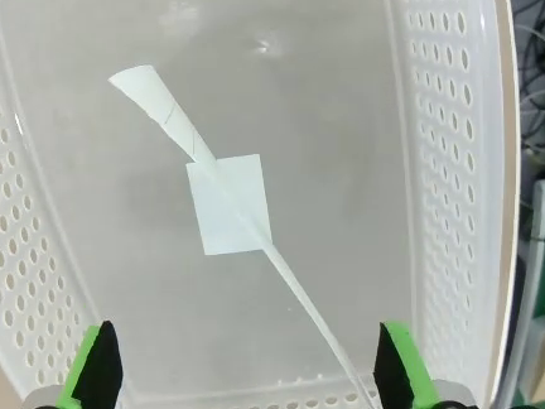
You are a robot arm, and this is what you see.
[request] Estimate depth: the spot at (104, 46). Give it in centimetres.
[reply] Measured from the camera, the spot at (104, 46) is 18.9 cm away.
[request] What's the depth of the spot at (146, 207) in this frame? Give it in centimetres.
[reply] The z-distance from the camera to the spot at (146, 207) is 22.1 cm.
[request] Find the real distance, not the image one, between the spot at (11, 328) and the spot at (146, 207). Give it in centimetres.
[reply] From the spot at (11, 328) to the spot at (146, 207) it is 8.9 cm.
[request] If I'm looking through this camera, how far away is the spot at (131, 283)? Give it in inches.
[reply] The spot at (131, 283) sits 9.4 in from the camera.
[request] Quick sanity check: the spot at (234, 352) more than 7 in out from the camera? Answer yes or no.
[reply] Yes.
